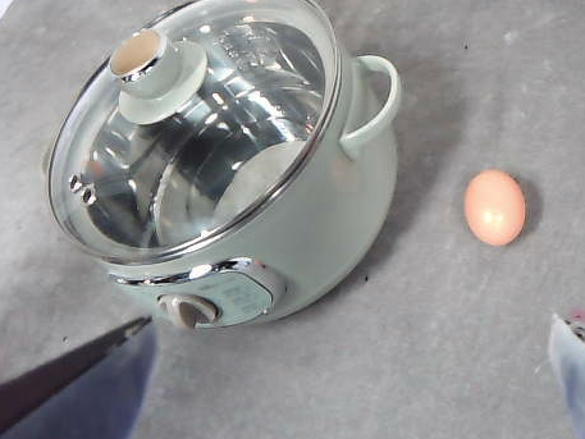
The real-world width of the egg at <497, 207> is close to 43 mm.
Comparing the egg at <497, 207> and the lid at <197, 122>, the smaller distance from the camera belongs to the egg.
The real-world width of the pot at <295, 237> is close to 217 mm.
